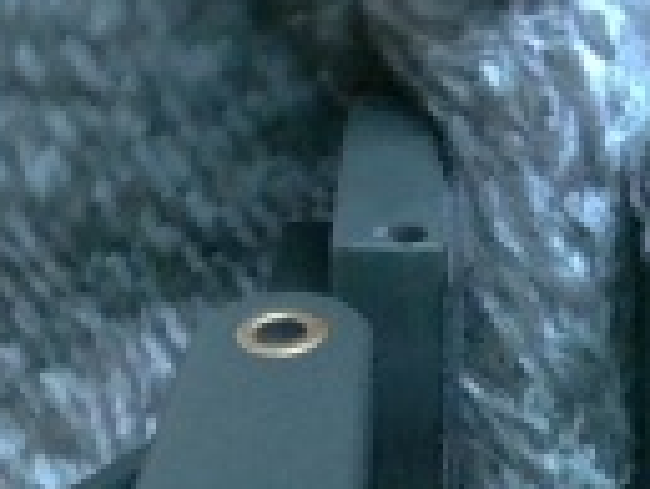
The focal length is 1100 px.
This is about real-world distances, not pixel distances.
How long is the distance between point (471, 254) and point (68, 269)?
1.91 inches

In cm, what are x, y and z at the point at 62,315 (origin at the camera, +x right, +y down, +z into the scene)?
(-2.7, 0.7, 12.1)

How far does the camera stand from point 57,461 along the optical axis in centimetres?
11.8

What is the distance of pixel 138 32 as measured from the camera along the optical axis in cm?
11.6

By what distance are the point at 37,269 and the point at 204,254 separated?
1.7cm

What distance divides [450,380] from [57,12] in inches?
2.25

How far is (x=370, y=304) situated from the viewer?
0.273 feet

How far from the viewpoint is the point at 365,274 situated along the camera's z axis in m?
0.08

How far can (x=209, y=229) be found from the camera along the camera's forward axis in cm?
12.2

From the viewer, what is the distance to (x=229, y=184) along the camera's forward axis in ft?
0.40

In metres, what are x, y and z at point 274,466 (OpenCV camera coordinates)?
(-0.003, 0.013, 0.065)

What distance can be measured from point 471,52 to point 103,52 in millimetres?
42

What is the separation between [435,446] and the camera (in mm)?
86

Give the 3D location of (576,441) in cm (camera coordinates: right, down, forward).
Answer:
(2.0, 1.6, 8.7)

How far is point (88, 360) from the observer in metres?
0.12

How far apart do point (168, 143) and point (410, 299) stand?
46 millimetres

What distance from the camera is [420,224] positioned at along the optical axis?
84mm

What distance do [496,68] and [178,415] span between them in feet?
0.14
